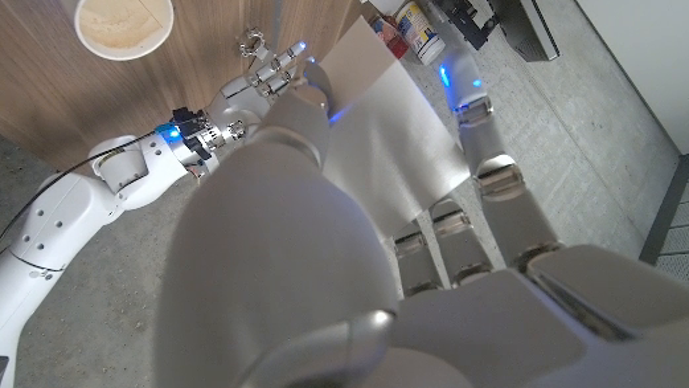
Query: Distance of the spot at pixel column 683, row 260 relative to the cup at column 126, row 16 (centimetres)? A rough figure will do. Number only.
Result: 203
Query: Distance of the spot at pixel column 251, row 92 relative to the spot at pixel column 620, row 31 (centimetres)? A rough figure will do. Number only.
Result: 228
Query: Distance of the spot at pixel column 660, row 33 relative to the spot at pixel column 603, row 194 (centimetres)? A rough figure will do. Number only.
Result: 93
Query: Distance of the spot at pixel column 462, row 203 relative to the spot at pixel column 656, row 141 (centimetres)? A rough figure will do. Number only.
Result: 160
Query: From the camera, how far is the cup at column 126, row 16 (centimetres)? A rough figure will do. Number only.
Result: 34
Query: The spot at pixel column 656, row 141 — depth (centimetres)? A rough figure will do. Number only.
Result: 175
